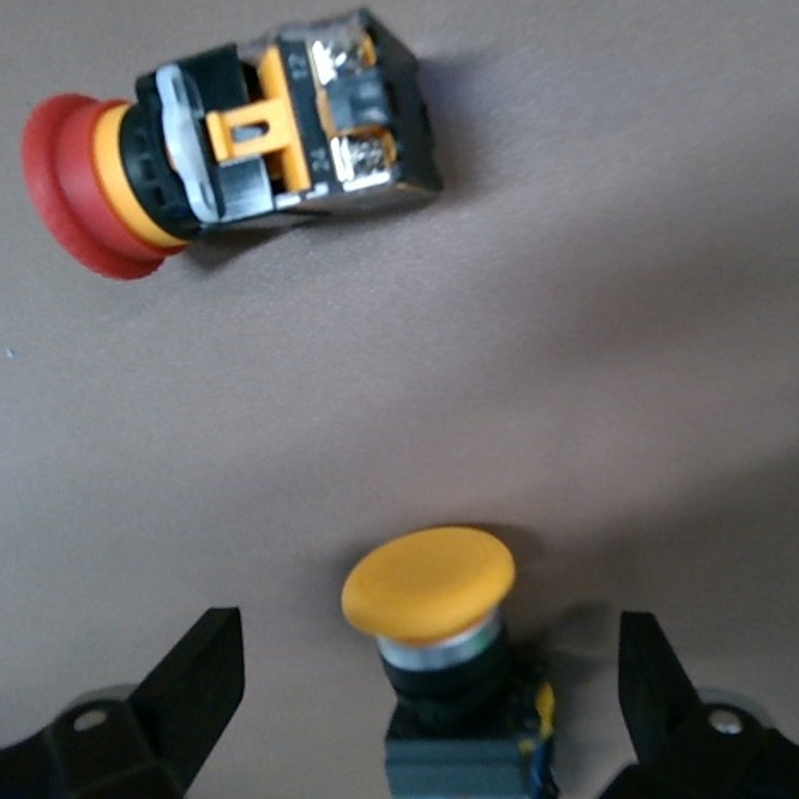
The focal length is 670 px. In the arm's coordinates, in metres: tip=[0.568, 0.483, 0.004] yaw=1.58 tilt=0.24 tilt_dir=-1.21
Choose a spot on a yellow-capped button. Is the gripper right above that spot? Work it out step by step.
Yellow-capped button: at (429, 590)
Spot straight below the gripper: (439, 631)
Offset right in the picture ≈ 0.004 m
Offset up in the picture ≈ 0.022 m
Picture right, in the arm's axes = (cos(yaw), sin(yaw)) = (cos(1.58), sin(1.58)) = (-0.009, 1.000)
Picture up, in the arm's axes = (-sin(yaw), cos(yaw)) = (-1.000, -0.009)
Move = offset right * picture right + offset up * picture up = 0.004 * (-0.009, 1.000) + 0.022 * (-1.000, -0.009) = (-0.022, 0.004) m
Goal = tip + move = (0.568, 0.483) + (-0.022, 0.004) = (0.546, 0.487) m
Length of the move = sqrt((-0.022)^2 + 0.004^2) = 0.022 m
Lined up (within 0.02 m)? 0.022 >= 0.02, so no
